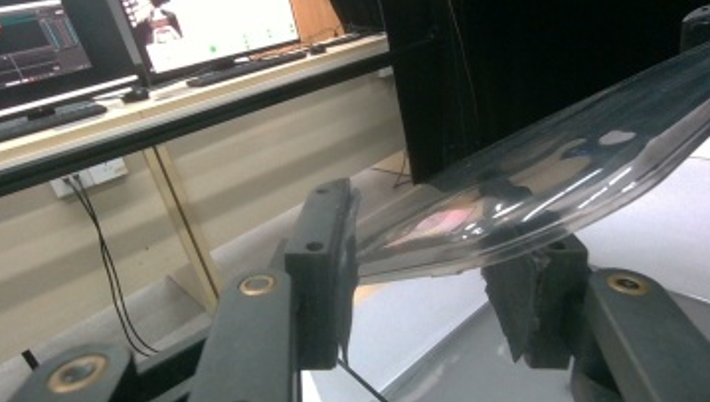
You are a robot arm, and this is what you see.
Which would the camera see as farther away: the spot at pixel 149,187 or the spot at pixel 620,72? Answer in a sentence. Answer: The spot at pixel 149,187 is farther.
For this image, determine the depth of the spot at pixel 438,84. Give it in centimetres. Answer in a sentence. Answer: It's about 140 cm away.
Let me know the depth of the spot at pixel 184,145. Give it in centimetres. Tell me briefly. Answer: 131 cm from the camera.
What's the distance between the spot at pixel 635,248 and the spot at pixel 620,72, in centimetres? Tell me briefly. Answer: Roughly 98 cm in a straight line.
